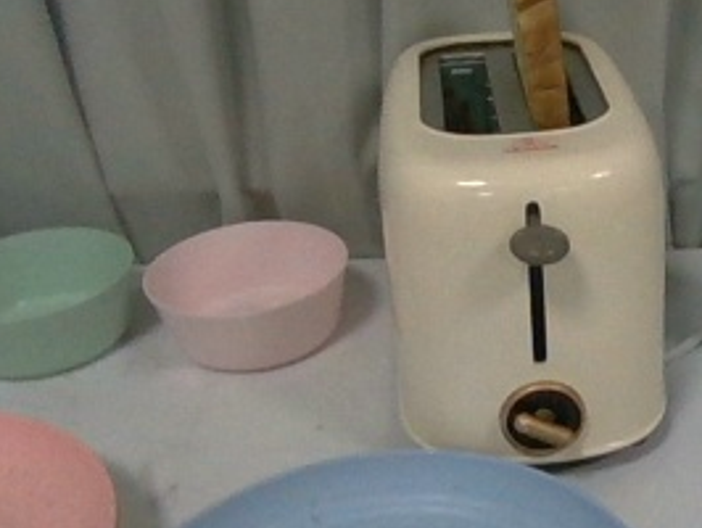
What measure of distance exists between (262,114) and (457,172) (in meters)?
0.249

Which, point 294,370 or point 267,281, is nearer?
point 294,370

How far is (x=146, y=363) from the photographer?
25.55 inches

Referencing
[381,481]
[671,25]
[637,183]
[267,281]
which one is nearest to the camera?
[637,183]

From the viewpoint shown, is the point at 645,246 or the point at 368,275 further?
the point at 368,275

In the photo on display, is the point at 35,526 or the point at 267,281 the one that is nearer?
the point at 35,526

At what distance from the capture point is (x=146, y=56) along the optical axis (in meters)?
0.662

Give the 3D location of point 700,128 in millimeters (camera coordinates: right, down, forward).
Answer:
(216, -85, 632)

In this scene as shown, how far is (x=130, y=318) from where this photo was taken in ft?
2.281

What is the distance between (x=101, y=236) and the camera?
699 millimetres

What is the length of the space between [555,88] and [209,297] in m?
0.278

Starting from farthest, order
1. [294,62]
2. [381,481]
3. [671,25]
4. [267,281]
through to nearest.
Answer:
[267,281] → [294,62] → [671,25] → [381,481]

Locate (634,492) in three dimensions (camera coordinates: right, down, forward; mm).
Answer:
(135, 110, 487)

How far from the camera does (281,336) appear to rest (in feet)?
2.001

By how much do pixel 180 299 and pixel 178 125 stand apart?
109 mm

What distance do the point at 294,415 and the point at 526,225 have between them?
0.661 ft

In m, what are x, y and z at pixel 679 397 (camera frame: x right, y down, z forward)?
(0.177, 0.072, 0.549)

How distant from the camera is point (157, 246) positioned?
0.745 m

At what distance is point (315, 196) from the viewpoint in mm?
691

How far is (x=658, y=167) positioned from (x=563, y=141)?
0.045 m

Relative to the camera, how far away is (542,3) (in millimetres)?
481

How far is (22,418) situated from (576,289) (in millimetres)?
285

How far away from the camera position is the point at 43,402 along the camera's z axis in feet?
2.041
